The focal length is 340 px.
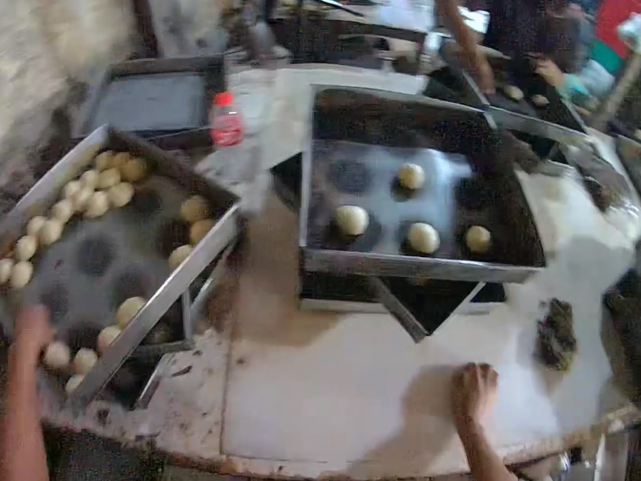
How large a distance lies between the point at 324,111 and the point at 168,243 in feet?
1.26

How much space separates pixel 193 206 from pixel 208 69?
0.58 meters

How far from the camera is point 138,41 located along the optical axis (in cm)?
98.7

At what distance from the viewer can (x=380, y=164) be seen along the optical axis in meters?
0.61

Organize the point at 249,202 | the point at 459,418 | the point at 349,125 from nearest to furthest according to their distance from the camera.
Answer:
the point at 459,418, the point at 349,125, the point at 249,202

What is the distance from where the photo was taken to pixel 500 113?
28.47 inches

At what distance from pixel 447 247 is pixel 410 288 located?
0.10m

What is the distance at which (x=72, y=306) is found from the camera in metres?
0.42

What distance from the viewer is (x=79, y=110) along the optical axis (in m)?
0.75

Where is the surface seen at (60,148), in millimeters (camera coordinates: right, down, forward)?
(-723, -286, 711)

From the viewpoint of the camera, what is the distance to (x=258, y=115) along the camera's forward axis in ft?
2.76

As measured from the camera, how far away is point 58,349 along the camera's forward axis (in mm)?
379

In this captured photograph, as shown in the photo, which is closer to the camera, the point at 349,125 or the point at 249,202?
the point at 349,125

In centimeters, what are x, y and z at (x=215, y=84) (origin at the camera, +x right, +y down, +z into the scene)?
(-28.5, -44.7, 83.7)

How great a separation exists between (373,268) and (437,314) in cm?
13.1

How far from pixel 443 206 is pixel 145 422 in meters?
0.66

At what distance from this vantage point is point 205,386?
0.52 m

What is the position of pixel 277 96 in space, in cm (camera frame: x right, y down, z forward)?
(-11.6, -41.9, 90.0)

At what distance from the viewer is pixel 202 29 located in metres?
1.68

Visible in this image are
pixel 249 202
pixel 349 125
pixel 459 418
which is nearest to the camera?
pixel 459 418

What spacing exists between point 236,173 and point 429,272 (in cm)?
48.5

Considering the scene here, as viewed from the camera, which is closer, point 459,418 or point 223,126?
point 459,418
